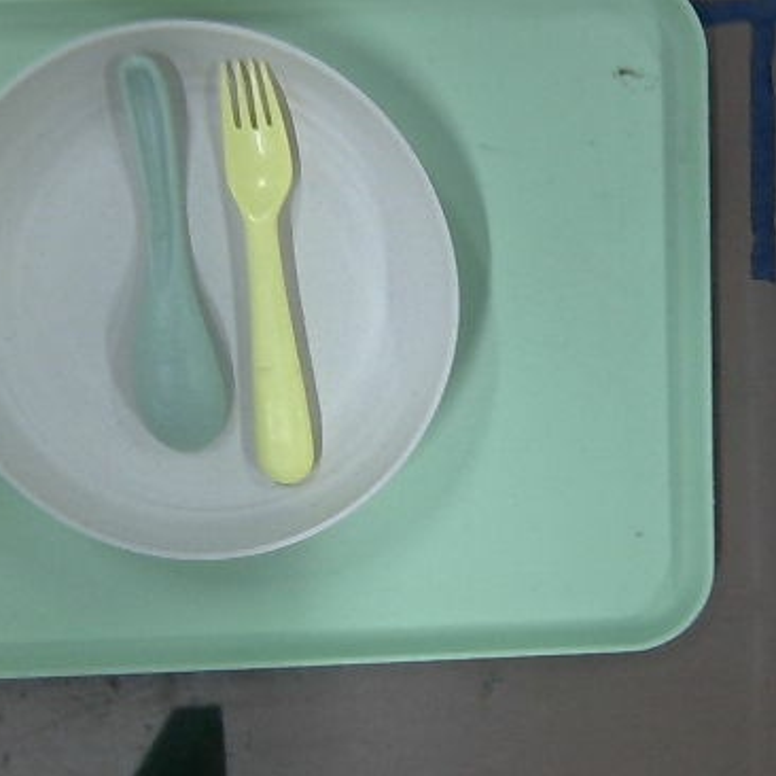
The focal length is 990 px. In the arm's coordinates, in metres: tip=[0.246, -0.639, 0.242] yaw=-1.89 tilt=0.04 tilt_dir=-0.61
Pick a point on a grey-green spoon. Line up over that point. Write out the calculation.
Grey-green spoon: at (179, 369)
Spot straight below the gripper: (474, 477)
Offset right in the image ≈ -0.116 m
Offset up in the image ≈ 0.047 m
Image right, in the arm's axes = (cos(yaw), sin(yaw)) = (cos(-1.89), sin(-1.89)) = (-0.314, -0.949)
Image up, in the arm's axes = (-sin(yaw), cos(yaw)) = (0.949, -0.314)
Move = offset right × image right + offset up × image up = -0.116 × (-0.314, -0.949) + 0.047 × (0.949, -0.314) = (0.081, 0.095) m
New position = tip + move = (0.246, -0.639) + (0.081, 0.095) = (0.327, -0.544) m
Length of the move = √(0.081² + 0.095²) = 0.125 m
Lined up before the move (within 0.02 m)? 0.125 ≥ 0.02, so no
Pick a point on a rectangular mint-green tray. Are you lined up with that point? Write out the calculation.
Rectangular mint-green tray: at (548, 520)
Spot straight below the gripper: (474, 477)
Offset right in the image ≈ 0.029 m
Offset up in the image ≈ -0.019 m
Image right, in the arm's axes = (cos(yaw), sin(yaw)) = (cos(-1.89), sin(-1.89)) = (-0.314, -0.949)
Image up, in the arm's axes = (-sin(yaw), cos(yaw)) = (0.949, -0.314)
Move = offset right × image right + offset up × image up = 0.029 × (-0.314, -0.949) + (-0.019) × (0.949, -0.314) = (-0.027, -0.022) m
New position = tip + move = (0.246, -0.639) + (-0.027, -0.022) = (0.219, -0.661) m
Length of the move = √((-0.027)² + (-0.022)²) = 0.035 m
Lined up (within 0.02 m)? 0.035 ≥ 0.02, so no
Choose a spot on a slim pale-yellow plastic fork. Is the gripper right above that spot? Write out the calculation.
Slim pale-yellow plastic fork: at (255, 115)
Spot straight below the gripper: (474, 477)
Offset right in the image ≈ -0.078 m
Offset up in the image ≈ 0.142 m
Image right, in the arm's axes = (cos(yaw), sin(yaw)) = (cos(-1.89), sin(-1.89)) = (-0.314, -0.949)
Image up, in the arm's axes = (-sin(yaw), cos(yaw)) = (0.949, -0.314)
Move = offset right × image right + offset up × image up = -0.078 × (-0.314, -0.949) + 0.142 × (0.949, -0.314) = (0.159, 0.029) m
New position = tip + move = (0.246, -0.639) + (0.159, 0.029) = (0.405, -0.610) m
Length of the move = √(0.159² + 0.029²) = 0.162 m
Lined up (within 0.02 m)? 0.162 ≥ 0.02, so no
